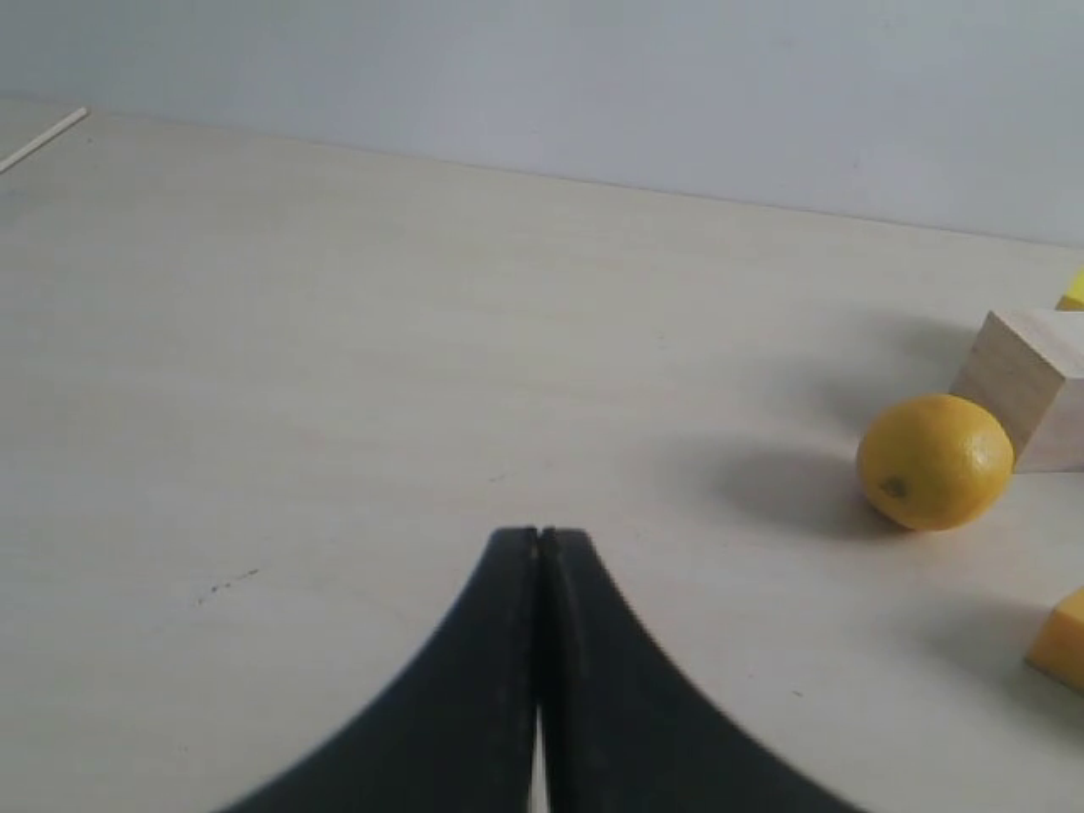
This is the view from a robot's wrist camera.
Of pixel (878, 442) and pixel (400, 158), pixel (400, 158) is lower.
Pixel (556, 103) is 5.8 centimeters above the table.
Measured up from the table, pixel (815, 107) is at 8.1 centimeters.
